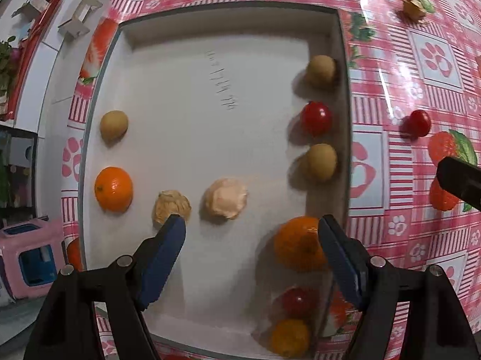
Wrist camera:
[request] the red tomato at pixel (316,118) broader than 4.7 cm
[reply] no
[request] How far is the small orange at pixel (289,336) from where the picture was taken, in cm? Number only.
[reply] 12.5
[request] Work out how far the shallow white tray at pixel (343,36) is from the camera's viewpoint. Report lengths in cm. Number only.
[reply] 13.4
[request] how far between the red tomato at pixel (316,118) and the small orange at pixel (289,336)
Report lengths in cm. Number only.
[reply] 16.8
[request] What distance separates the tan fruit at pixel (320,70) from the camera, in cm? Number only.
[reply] 14.6
